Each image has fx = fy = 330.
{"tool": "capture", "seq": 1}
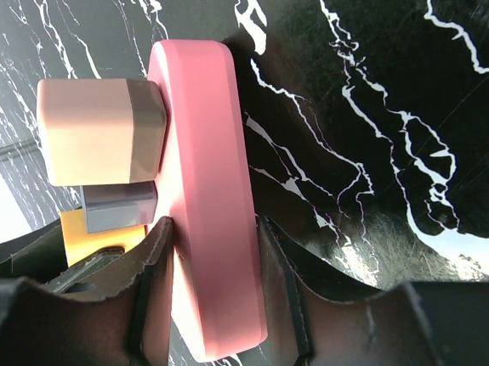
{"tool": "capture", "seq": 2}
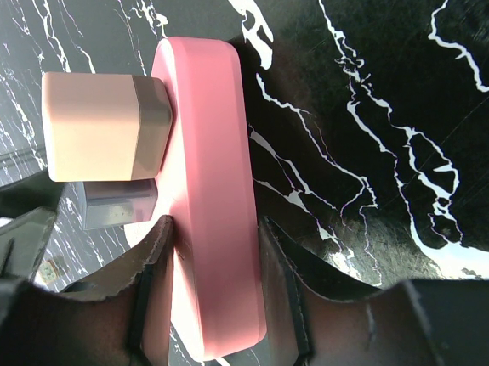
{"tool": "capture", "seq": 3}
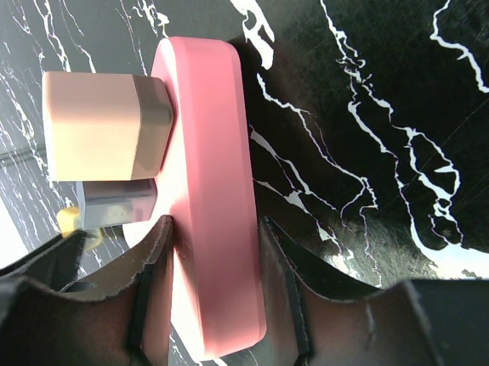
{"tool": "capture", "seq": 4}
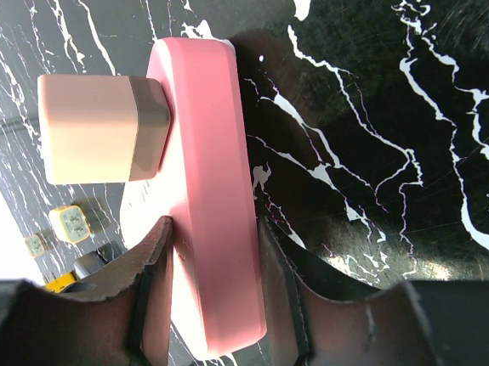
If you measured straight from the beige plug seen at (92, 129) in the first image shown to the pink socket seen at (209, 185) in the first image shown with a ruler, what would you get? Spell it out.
two inches
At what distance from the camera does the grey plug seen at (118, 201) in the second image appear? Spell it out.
six inches
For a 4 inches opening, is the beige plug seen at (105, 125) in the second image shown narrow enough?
yep
